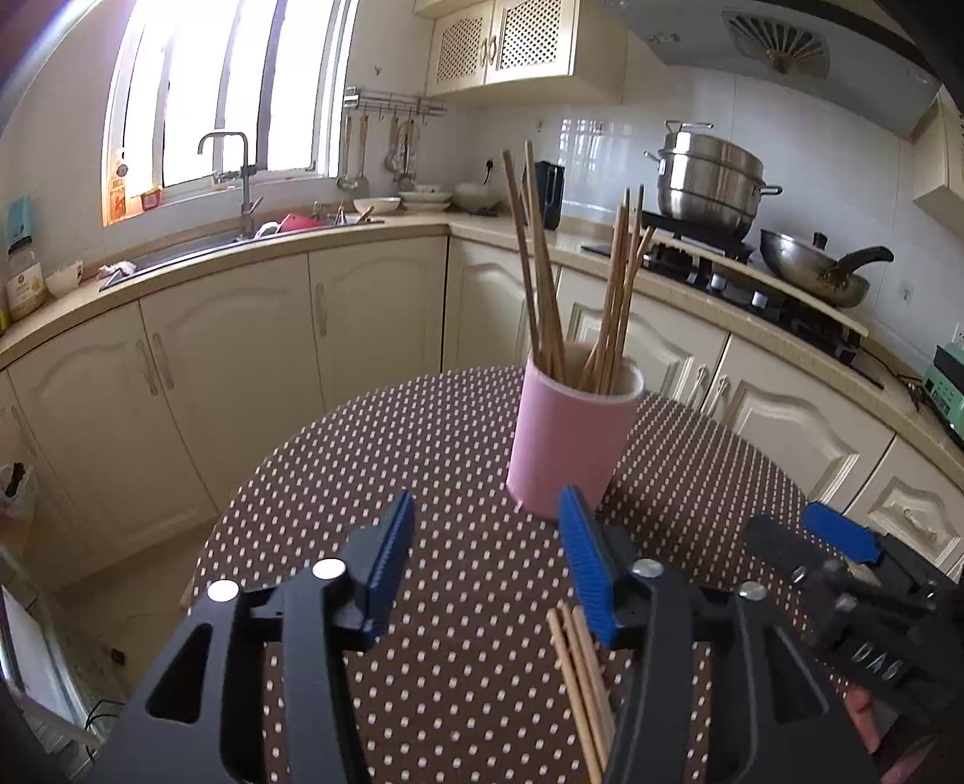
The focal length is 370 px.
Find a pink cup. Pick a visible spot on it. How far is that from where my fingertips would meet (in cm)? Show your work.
Where the fingertips would meet: at (484, 499), depth ~ 13.1 cm
Pink cup: at (570, 436), depth ~ 22.9 cm
Ahead = object depth - fingertip depth = 22.9 - 13.1 = 9.8 cm
Right of the fingertips ~ 5.4 cm
Down from the fingertips ~ -1.4 cm
Straight-line distance = sqrt(ahead**2 + right**2 + down**2) = sqrt(9.8**2 + 5.4**2 + (-1.4)**2) = 11.3 cm
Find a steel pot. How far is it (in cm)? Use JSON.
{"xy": [708, 183], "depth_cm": 64.0}
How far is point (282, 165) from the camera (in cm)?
108.3
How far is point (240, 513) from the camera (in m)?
0.234
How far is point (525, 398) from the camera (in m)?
0.249
